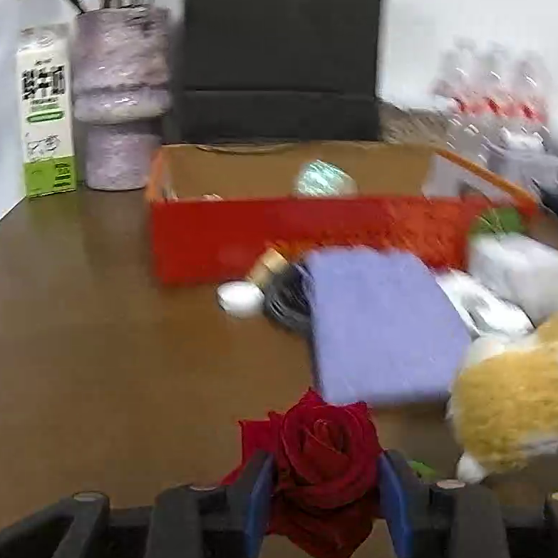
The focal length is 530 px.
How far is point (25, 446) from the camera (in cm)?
24.3
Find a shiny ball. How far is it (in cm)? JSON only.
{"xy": [324, 179], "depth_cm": 50.7}
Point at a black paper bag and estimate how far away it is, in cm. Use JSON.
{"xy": [283, 40], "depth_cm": 59.2}
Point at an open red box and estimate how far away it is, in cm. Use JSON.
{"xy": [319, 233], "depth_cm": 40.4}
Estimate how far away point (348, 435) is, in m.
0.147
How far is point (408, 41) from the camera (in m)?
0.714
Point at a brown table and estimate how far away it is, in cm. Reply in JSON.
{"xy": [13, 368], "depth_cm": 29.9}
